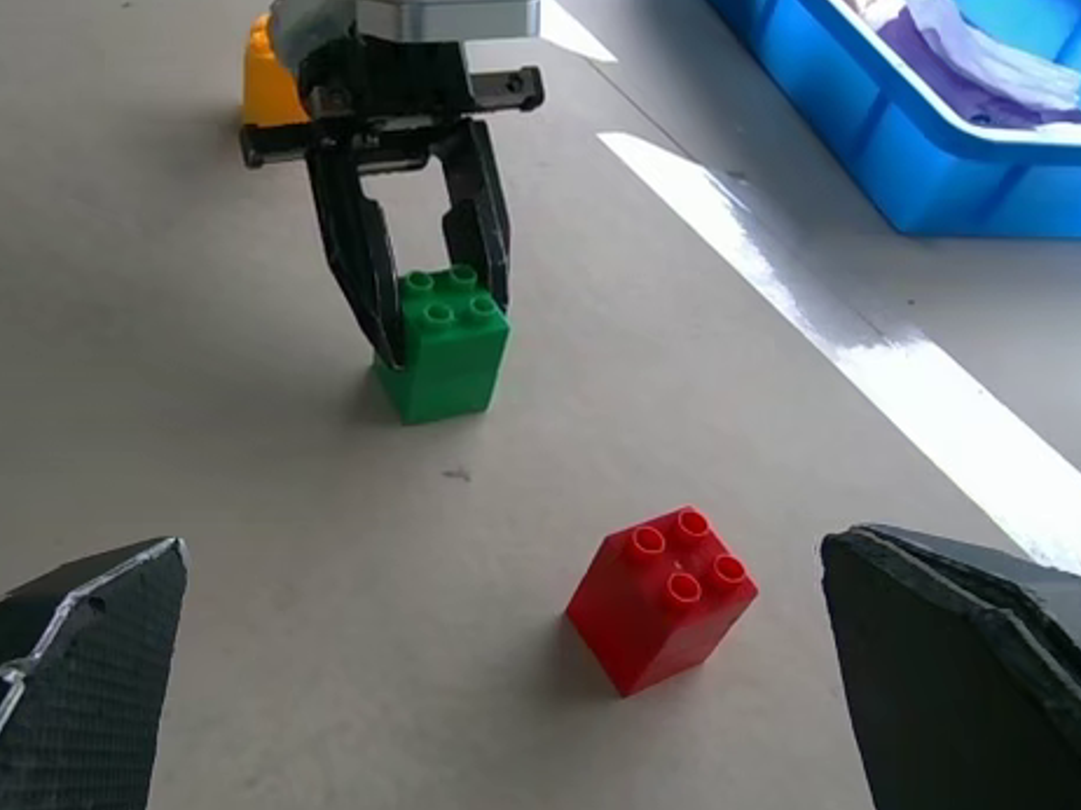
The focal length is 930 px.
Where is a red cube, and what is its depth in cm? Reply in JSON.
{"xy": [661, 595], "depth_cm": 22.7}
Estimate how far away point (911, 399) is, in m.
0.365
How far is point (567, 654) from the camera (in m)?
0.251
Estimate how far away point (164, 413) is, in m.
0.277
